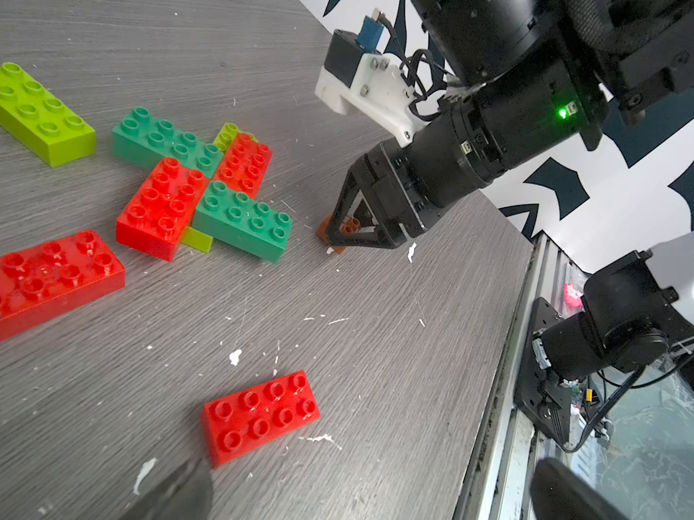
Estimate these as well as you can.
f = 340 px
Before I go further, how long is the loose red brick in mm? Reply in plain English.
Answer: Somewhere around 64 millimeters.
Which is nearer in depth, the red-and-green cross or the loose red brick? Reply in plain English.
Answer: The loose red brick, I think.
